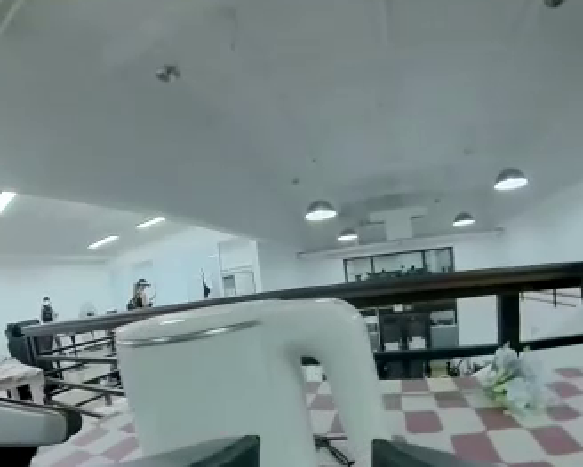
For the spot at pixel (470, 94) versus the spot at pixel (196, 370), the deeper object is the spot at pixel (470, 94).
The distance between the lens and the spot at pixel (91, 112) is 260 cm.
Along the camera's viewing axis, the spot at pixel (379, 315) is 738 cm out.
Weighing the spot at pixel (395, 134) against the spot at pixel (139, 118) for camera distance, the nearer is the spot at pixel (139, 118).
The distance separating the spot at pixel (470, 94) and the spot at pixel (379, 315) is roughly 600 cm.
The camera sees the spot at pixel (505, 164) at a depth of 466 cm.
The estimated distance from the spot at pixel (196, 370) to the spot at pixel (91, 112) is 355 cm.
